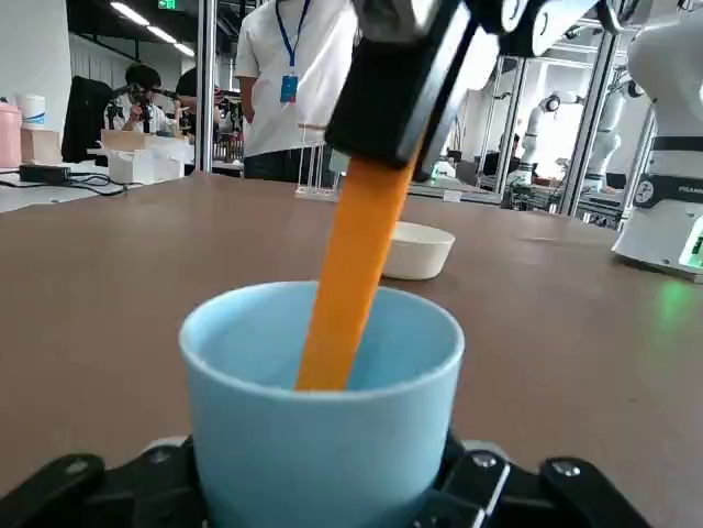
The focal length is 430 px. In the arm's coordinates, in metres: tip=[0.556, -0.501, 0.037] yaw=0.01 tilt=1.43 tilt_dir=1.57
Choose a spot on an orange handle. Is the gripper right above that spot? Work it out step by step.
Orange handle: pixel (354, 275)
Going straight down, the gripper lands at: (322, 499)
Offset right in the image ≈ 0.003 m
Offset up in the image ≈ -0.031 m (as if seen from straight overhead; perspective puts the point's pixel above the landing spot)
Image right, in the arm's axes = (cos(yaw), sin(yaw)) = (cos(0.01), sin(0.01)) = (1.000, 0.010)
Image up, in the arm's axes = (-sin(yaw), cos(yaw)) = (-0.010, 1.000)
Move = offset right × image right + offset up × image up = 0.003 × (1.000, 0.010) + (-0.031) × (-0.010, 1.000) = (0.003, -0.031) m
New position = tip + move = (0.556, -0.501) + (0.003, -0.031) = (0.559, -0.532) m
Distance to move = √(0.003² + (-0.031)²) = 0.031 m
Lined up (within 0.02 m)? 0.031 ≥ 0.02, so no
